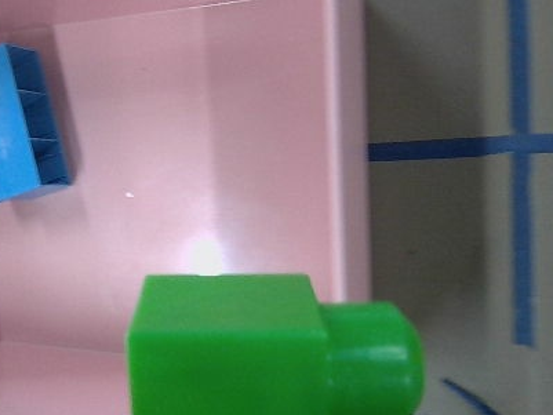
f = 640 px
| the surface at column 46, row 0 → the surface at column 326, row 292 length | 23.7 cm |
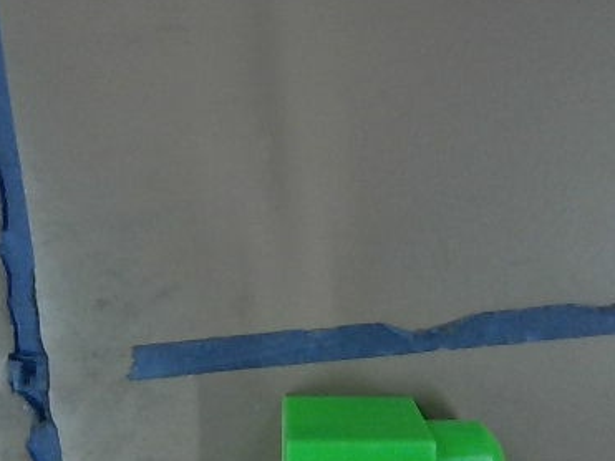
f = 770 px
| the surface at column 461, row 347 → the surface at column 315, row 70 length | 8.8 cm |
